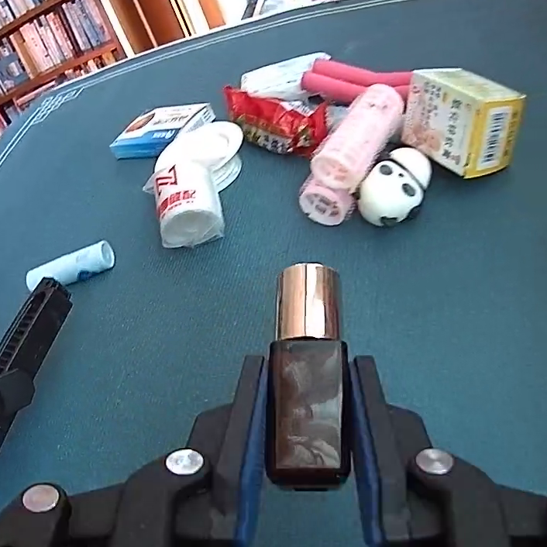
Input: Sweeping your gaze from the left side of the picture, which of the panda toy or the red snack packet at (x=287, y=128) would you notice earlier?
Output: the red snack packet
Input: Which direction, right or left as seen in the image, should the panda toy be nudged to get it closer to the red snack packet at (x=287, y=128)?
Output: left
